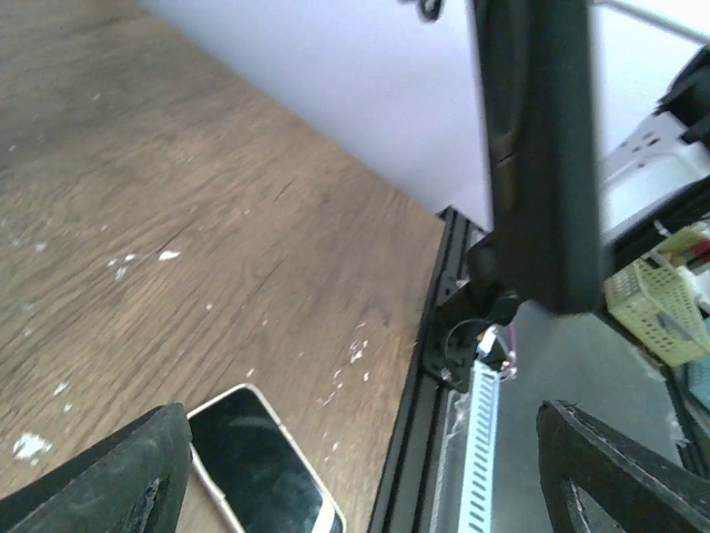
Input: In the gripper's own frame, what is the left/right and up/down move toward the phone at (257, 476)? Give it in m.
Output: 0.081 m left and 0.221 m down
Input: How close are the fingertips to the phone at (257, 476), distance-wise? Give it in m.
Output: 0.290 m
